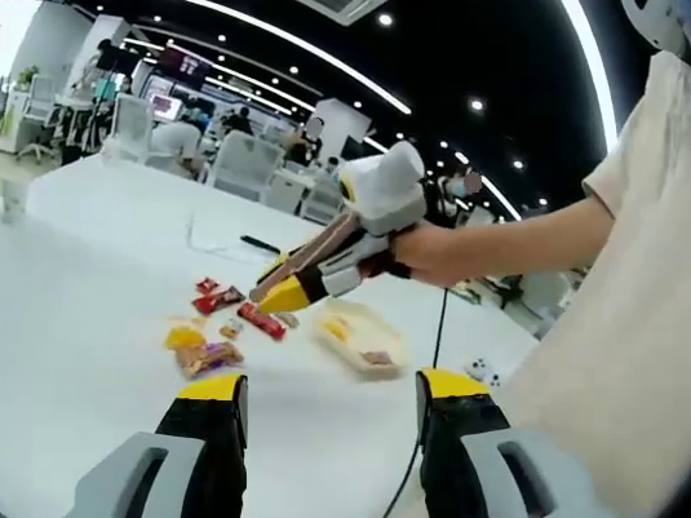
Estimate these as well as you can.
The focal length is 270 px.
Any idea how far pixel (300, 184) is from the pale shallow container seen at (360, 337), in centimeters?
~261 centimeters
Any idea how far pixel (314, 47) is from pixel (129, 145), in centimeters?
~302 centimeters
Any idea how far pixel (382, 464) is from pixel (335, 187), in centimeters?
~322 centimeters
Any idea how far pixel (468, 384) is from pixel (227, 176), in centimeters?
~207 centimeters
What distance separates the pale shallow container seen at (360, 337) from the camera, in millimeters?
~528 millimeters
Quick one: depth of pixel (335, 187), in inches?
~129 inches
